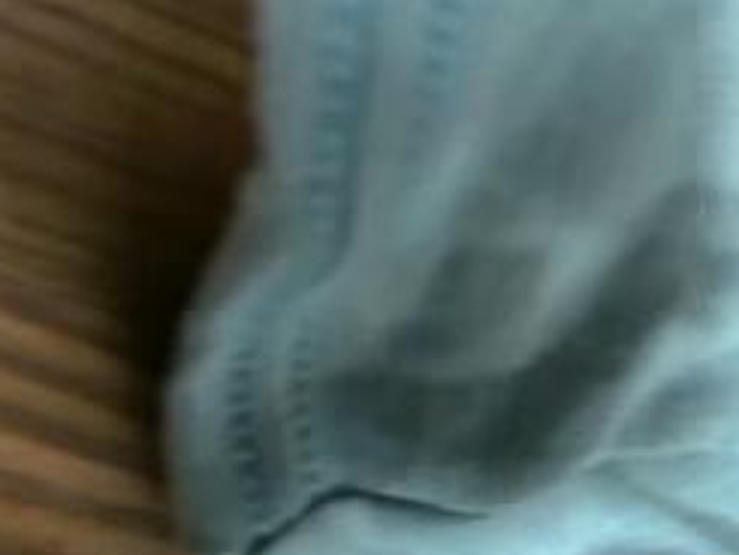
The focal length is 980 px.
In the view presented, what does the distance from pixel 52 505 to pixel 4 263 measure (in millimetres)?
26

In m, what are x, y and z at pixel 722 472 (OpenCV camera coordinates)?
(0.045, 0.025, 0.120)

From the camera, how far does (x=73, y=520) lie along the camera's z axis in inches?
3.91

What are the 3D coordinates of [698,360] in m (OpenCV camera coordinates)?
(0.039, 0.010, 0.111)

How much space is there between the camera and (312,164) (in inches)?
3.53

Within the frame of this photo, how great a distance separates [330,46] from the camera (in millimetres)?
85

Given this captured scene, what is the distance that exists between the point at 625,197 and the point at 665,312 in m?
0.01

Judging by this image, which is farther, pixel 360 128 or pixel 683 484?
pixel 683 484

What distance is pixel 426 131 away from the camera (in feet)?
0.30

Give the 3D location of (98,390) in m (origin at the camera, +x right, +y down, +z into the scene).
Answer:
(-0.024, 0.010, 0.094)

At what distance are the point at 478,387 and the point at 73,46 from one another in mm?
52

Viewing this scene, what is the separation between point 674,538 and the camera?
122mm

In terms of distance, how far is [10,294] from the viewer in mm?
88

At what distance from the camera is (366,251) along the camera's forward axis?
9.5 cm

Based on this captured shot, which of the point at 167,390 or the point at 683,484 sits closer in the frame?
the point at 167,390

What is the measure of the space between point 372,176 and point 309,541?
41 millimetres

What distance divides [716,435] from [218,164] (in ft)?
0.23

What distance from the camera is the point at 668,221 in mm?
102

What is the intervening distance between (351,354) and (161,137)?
0.03 metres

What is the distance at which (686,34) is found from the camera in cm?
9.4

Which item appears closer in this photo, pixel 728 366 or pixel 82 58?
pixel 82 58
